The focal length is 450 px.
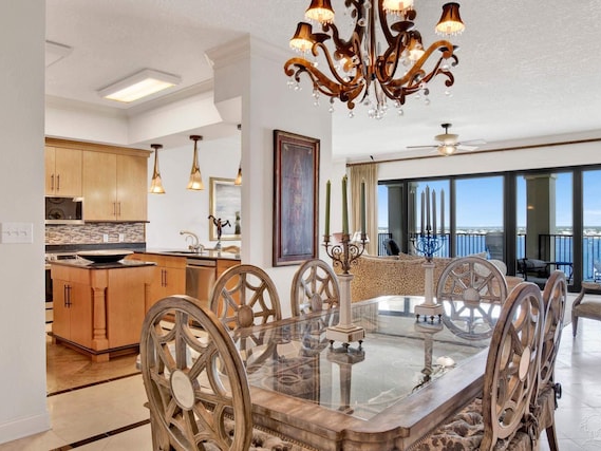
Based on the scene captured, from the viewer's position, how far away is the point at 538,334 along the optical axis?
5.03 ft

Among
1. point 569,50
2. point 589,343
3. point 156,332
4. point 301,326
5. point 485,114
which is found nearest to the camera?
point 156,332

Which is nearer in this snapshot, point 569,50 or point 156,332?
point 156,332

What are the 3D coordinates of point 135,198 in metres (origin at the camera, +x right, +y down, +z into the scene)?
(-2.43, -0.40, 6.63)

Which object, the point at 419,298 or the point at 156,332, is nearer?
the point at 156,332

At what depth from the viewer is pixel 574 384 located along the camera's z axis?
3.41m

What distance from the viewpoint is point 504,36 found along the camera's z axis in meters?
3.59

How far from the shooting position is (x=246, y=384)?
1078 millimetres

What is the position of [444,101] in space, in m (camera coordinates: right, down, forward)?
(1.78, -1.53, 5.55)

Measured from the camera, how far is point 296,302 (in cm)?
253

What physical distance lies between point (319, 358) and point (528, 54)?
11.9ft

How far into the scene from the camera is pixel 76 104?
5.56m

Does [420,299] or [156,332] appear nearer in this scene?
[156,332]

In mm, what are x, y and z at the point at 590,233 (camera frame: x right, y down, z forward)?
(4919, 143, 7600)

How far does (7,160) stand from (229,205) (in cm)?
597

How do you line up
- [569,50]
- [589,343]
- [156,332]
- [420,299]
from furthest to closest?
1. [589,343]
2. [569,50]
3. [420,299]
4. [156,332]

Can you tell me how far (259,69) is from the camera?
375 cm

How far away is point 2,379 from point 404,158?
27.1 feet

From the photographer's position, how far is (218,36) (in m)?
3.55

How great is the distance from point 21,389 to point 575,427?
10.6 feet

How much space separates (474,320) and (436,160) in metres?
7.20

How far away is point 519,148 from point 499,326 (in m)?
7.68

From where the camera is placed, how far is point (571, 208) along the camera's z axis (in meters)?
7.68
